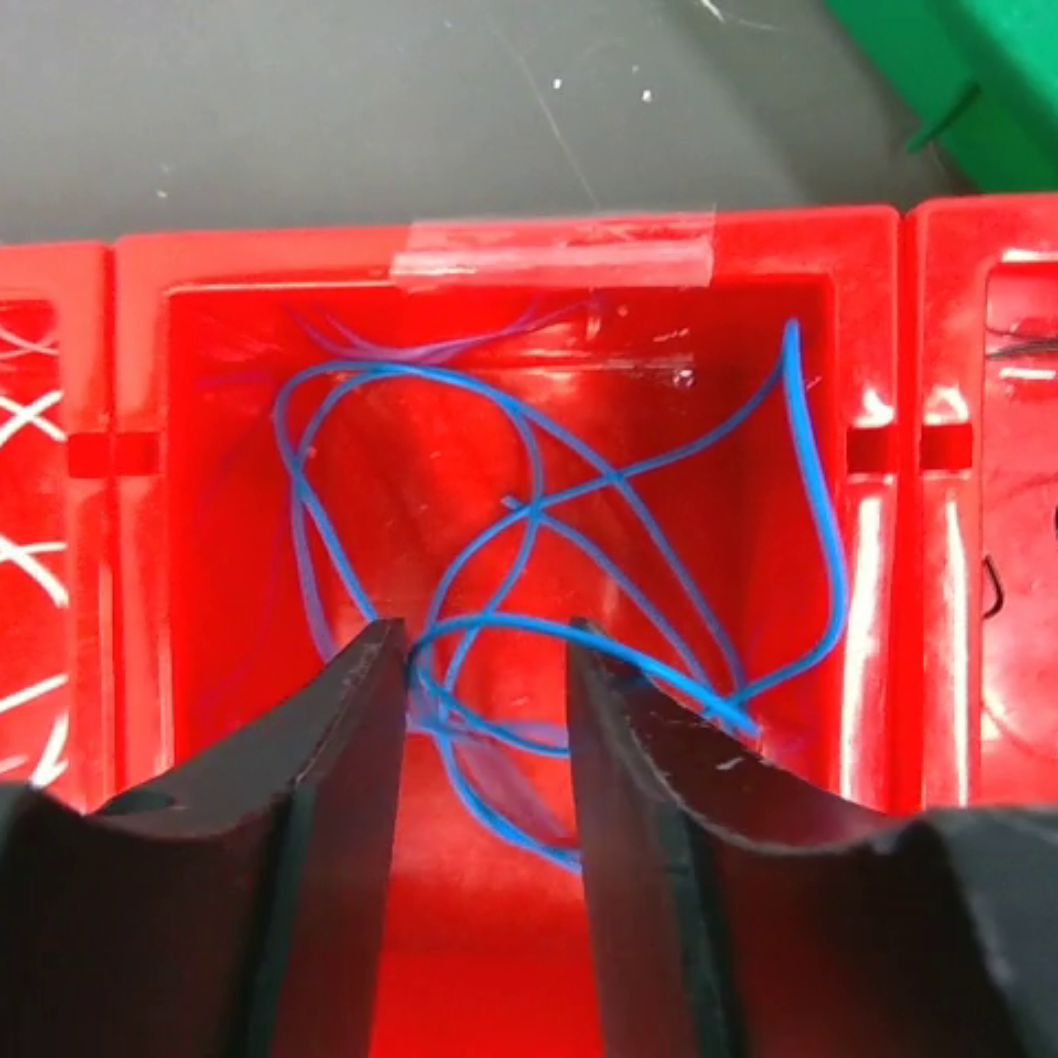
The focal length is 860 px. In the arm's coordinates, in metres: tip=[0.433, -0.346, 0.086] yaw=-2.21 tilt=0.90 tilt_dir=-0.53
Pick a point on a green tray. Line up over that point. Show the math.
Green tray: pixel (1017, 82)
Where the gripper would land: (514, 616)
Error right in the picture ≈ 0.088 m
Error up in the picture ≈ 0.091 m
Picture right, in the arm's axes = (cos(yaw), sin(yaw)) = (cos(-2.21), sin(-2.21)) = (-0.597, -0.803)
Picture up, in the arm's axes = (-sin(yaw), cos(yaw)) = (0.803, -0.597)
Move = error right · picture right + error up · picture up = 0.088 · (-0.597, -0.803) + 0.091 · (0.803, -0.597) = (0.021, -0.125) m
Target = tip + move = (0.433, -0.346) + (0.021, -0.125) = (0.454, -0.471) m
Distance to move = √(0.021² + (-0.125)²) = 0.127 m
Lined up to begin with (within 0.02 m)? 0.127 ≥ 0.02, so no
